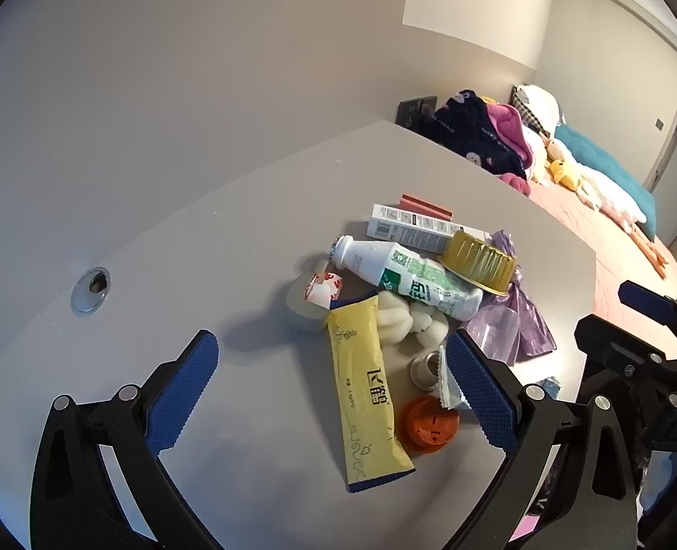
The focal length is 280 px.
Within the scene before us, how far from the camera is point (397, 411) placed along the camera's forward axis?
7.47 inches

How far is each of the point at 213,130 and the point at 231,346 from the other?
241 mm

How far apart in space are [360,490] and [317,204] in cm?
29.5

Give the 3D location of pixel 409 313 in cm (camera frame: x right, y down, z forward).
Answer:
(5.8, 3.2, 22.1)

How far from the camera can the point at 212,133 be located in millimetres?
271

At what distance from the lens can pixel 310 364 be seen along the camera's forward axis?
0.689 ft

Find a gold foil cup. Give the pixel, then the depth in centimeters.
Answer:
(479, 259), 21.3 centimeters

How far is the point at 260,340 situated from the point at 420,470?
6.45 inches

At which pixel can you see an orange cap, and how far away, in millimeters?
(430, 428), 157 millimeters

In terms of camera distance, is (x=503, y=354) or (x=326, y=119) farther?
(x=326, y=119)

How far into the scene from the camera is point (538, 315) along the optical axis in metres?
0.243

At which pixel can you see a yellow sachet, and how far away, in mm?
(369, 399), 171 mm

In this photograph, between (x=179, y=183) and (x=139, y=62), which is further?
(x=179, y=183)

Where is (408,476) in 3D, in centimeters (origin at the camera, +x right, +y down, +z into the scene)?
(5.1, 14.8, 16.0)

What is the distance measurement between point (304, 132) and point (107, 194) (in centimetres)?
29.0

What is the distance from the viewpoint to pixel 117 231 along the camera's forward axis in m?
0.243

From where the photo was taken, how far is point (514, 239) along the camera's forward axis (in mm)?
322

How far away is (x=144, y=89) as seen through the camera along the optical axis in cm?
17.2

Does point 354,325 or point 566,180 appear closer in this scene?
point 354,325

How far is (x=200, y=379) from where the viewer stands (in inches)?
3.43

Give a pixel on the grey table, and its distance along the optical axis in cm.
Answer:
(174, 254), 26.0 cm
